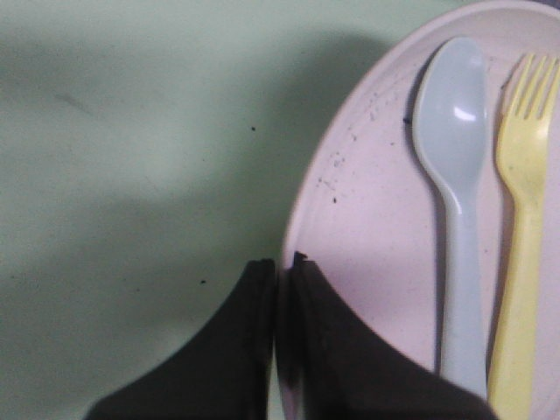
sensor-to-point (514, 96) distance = 7.2 inches
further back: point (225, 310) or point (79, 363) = Point (79, 363)
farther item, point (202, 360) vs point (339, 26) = Point (339, 26)
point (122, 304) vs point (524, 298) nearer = Point (122, 304)
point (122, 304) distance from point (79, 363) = 0.9 inches
